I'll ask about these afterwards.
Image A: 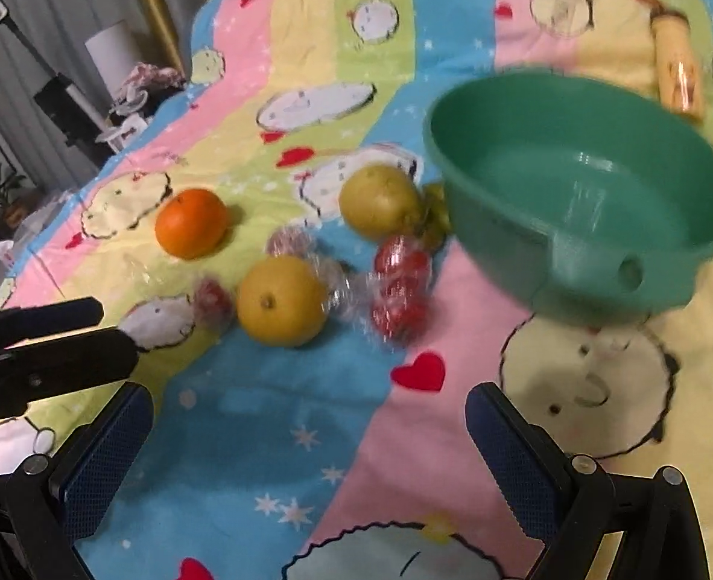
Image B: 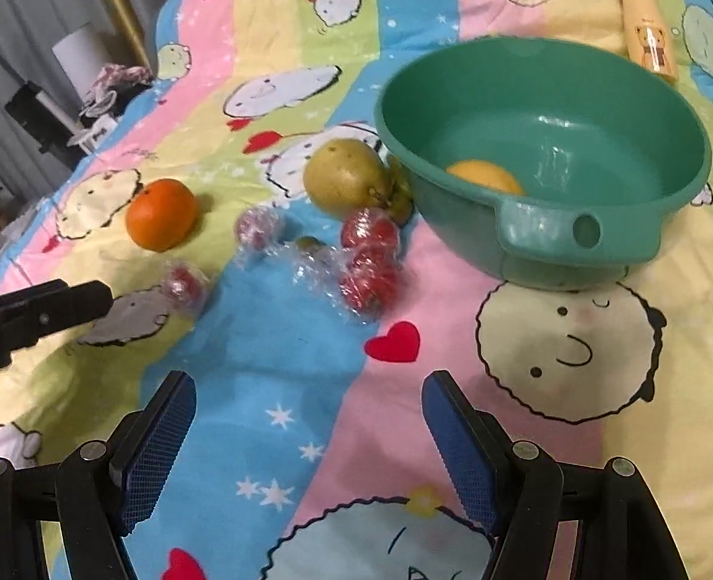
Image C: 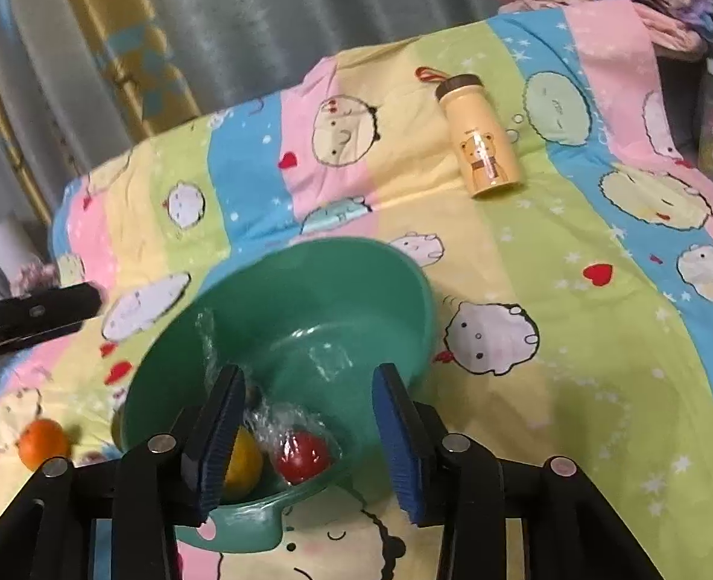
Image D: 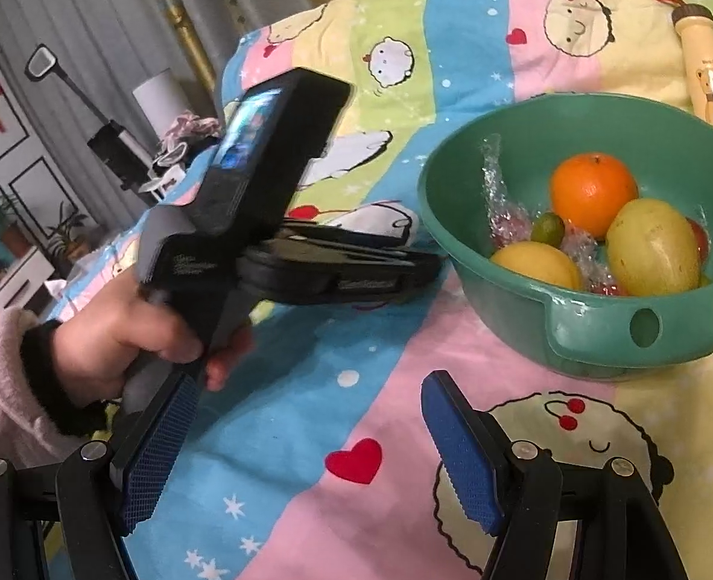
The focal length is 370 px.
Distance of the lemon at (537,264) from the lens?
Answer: ~16.1 cm
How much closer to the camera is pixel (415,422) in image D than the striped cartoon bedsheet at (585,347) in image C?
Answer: 3.7 cm
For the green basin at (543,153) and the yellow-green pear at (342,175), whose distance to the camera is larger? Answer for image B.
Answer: the green basin
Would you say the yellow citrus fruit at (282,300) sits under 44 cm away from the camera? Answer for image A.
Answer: yep
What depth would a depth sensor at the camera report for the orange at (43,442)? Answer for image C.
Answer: ~24.7 cm
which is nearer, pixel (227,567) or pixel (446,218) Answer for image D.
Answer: pixel (227,567)
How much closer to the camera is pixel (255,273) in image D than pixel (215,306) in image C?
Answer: 14.0 cm
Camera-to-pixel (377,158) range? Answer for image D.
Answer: ~42.0 cm
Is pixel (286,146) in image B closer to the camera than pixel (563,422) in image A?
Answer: nope
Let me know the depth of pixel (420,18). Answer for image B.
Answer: ~41.8 cm
